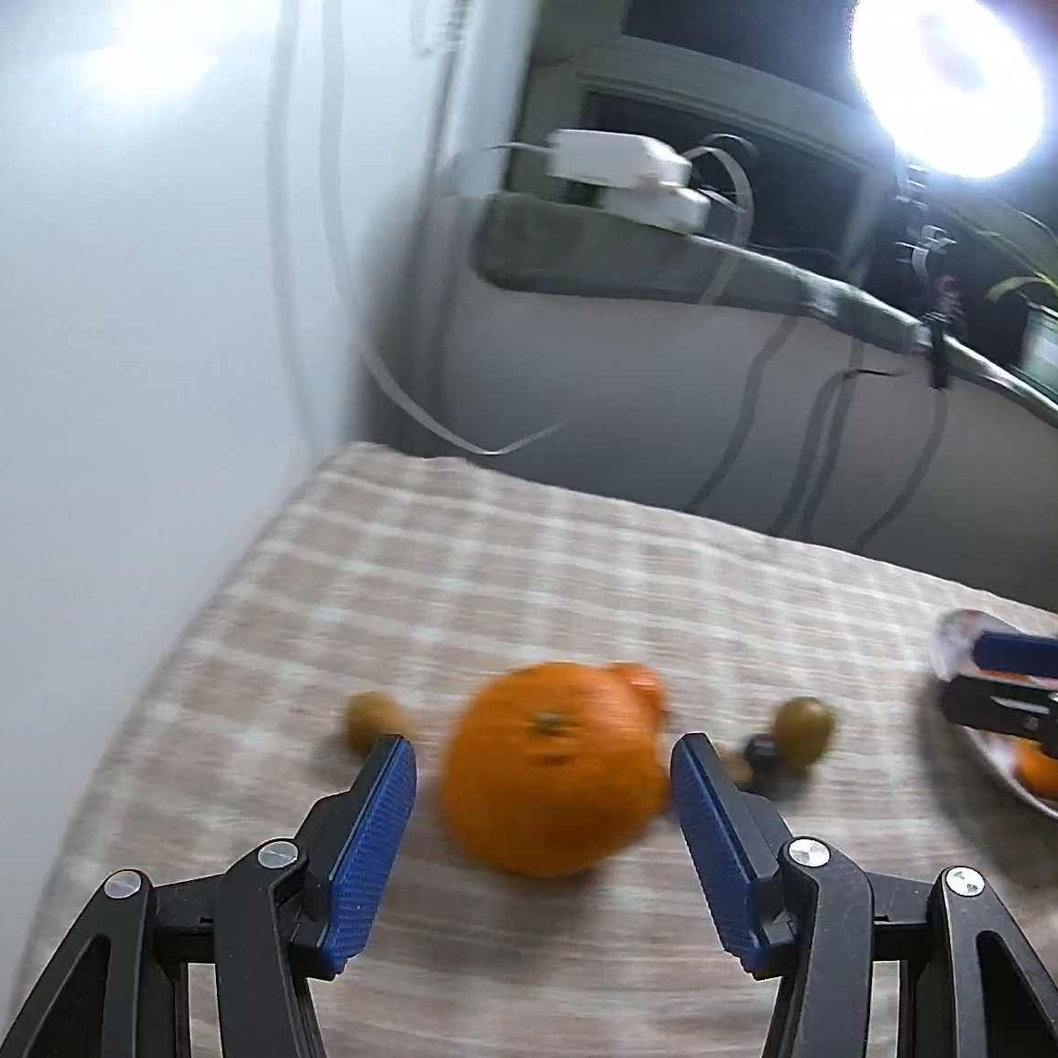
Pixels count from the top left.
Operator: If the image were mirrored left-to-right, which side would the small yellow-brown fruit at (x=370, y=717) be on relative to the large orange at (x=552, y=769), right or left?
Robot: right
Operator: Would a rightward swipe starting at the small yellow-brown fruit at (x=370, y=717), as seen by the camera, head toward the large orange at (x=552, y=769)?
Robot: yes
